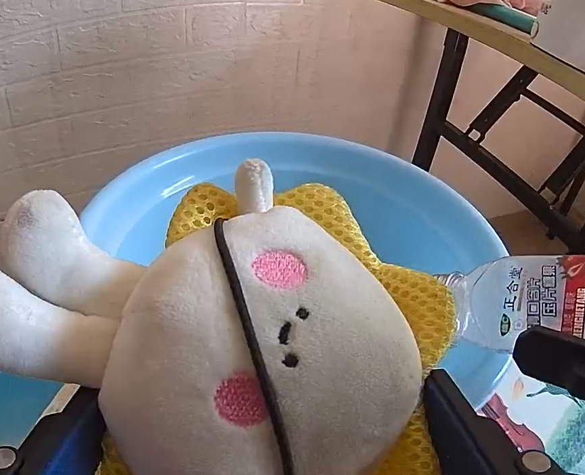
depth from camera for the point at column 338, row 267
Answer:
The point at column 338, row 267 sits about 9.5cm away.
What depth does the camera see the point at column 5, row 214 at?
Answer:
I'd say 61.0cm.
What's the z-distance of the point at column 193, row 6 from the camera?
Answer:
About 54.9cm from the camera.
Please tell me the depth of the point at column 503, row 275 as seen from the camera.
Answer:
It's 14.6cm away.
Which is the closer of the two, the point at column 534, row 91 or the point at column 212, row 43?
Answer:
The point at column 212, row 43.
The point at column 307, row 76 — depth?
Answer:
Roughly 70.7cm.
